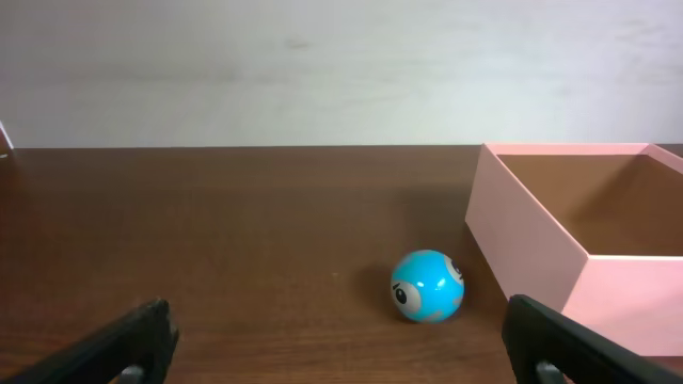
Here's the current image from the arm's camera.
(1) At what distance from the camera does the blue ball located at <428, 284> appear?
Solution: 26.5 cm.
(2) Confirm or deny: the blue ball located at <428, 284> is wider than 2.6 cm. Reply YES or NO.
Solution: YES.
